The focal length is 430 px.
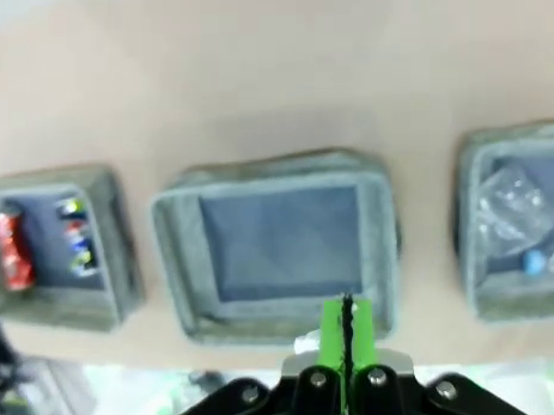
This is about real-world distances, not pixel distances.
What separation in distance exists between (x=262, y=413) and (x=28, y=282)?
0.702 m

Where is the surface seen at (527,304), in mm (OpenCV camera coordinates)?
(321, 125, 493)

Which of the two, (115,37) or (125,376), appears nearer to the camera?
(115,37)

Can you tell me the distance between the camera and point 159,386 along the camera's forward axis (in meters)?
0.887

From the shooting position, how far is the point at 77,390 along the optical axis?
6.850 feet

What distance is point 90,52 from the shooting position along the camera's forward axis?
1.799ft

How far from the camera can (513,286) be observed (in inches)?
20.53

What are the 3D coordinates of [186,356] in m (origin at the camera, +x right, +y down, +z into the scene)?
(-0.150, 0.241, 0.676)

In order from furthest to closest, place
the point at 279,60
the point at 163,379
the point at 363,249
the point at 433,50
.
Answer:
the point at 163,379 > the point at 363,249 > the point at 279,60 > the point at 433,50

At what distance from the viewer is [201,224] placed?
0.584 m

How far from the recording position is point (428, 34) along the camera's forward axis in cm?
46.6

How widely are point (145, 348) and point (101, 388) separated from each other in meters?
0.365

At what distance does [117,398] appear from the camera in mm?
833

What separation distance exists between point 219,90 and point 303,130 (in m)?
0.117

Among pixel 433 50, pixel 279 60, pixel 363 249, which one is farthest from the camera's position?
pixel 363 249

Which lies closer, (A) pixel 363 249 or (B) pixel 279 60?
(B) pixel 279 60

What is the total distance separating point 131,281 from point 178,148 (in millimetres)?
206

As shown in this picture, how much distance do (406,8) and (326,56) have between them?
11.2 centimetres

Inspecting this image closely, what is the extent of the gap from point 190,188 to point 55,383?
2.203 metres

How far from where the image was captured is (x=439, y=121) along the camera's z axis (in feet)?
1.623

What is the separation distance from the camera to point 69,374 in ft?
6.749

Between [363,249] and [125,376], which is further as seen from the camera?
[125,376]

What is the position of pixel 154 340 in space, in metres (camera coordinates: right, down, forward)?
(-0.201, 0.214, 0.676)
